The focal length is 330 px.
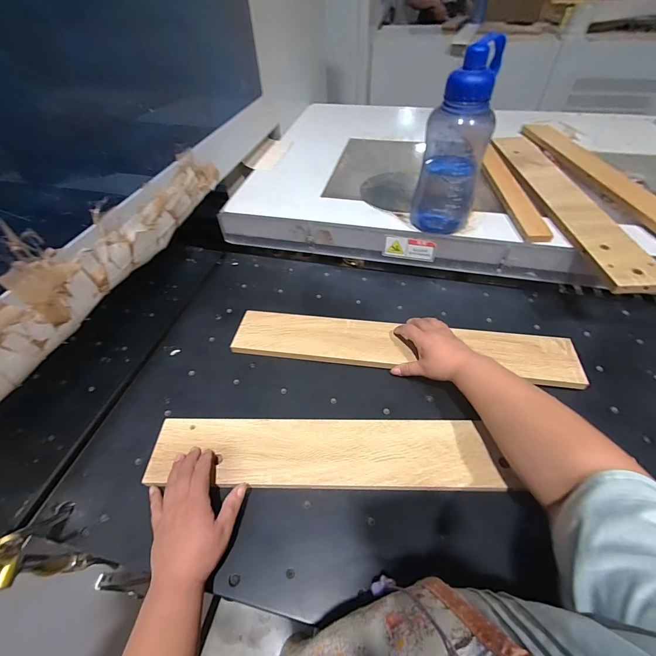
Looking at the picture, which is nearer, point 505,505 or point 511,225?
point 505,505

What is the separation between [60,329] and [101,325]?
0.865ft

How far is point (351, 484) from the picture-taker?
16.44 inches

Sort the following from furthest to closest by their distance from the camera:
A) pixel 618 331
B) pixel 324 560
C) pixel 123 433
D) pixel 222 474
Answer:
pixel 618 331
pixel 123 433
pixel 222 474
pixel 324 560

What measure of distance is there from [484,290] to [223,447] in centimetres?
56.3

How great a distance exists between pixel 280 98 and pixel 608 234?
0.99m

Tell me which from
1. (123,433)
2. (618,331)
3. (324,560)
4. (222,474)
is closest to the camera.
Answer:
(324,560)

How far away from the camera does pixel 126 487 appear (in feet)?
1.42

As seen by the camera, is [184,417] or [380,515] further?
[184,417]

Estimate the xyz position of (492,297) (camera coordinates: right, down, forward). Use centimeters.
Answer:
(32.8, -6.0, 65.3)

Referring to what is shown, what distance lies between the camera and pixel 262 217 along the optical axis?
680mm

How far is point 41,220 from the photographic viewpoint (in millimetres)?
361

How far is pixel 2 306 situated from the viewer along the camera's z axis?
1.095ft

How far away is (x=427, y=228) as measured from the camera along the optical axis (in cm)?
61.8

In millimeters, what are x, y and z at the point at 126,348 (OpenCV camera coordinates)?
(-364, 37, 595)

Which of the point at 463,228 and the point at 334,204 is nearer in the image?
the point at 463,228

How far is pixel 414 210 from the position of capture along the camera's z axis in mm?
618

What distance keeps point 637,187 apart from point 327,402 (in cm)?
74.9

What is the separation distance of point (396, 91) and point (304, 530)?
2.39m

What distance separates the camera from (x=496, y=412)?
39.1 centimetres

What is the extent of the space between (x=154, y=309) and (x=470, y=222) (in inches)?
25.12

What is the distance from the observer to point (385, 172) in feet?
2.58

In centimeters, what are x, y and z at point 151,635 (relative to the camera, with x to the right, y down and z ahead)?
(-16.0, 27.9, 29.7)
